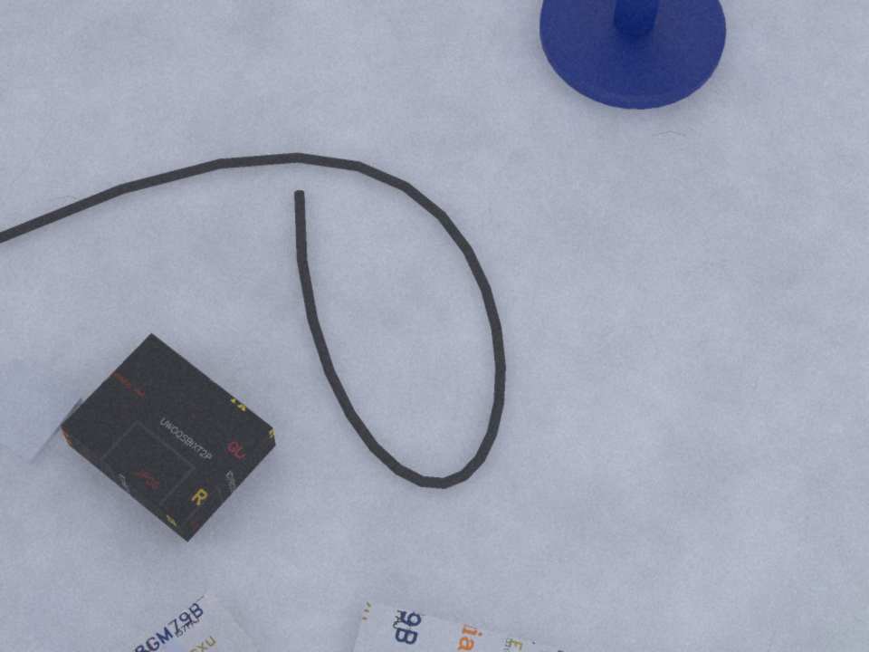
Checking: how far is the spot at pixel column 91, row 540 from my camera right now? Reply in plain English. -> The camera sees the spot at pixel column 91, row 540 at a depth of 93.5 centimetres.
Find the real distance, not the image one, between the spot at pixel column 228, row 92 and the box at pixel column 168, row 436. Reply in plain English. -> The distance of the spot at pixel column 228, row 92 from the box at pixel column 168, row 436 is about 25.2 centimetres.
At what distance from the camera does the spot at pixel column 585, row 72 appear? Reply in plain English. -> The spot at pixel column 585, row 72 appears at a camera distance of 106.0 centimetres.
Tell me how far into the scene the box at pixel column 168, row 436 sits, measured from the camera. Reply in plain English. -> The distance from the camera to the box at pixel column 168, row 436 is 93.1 centimetres.
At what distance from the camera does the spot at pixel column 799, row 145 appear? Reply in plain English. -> Along the camera's viewing axis, the spot at pixel column 799, row 145 is 105.6 centimetres out.
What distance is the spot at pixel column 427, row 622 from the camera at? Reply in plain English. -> The range from the camera to the spot at pixel column 427, row 622 is 90.4 centimetres.
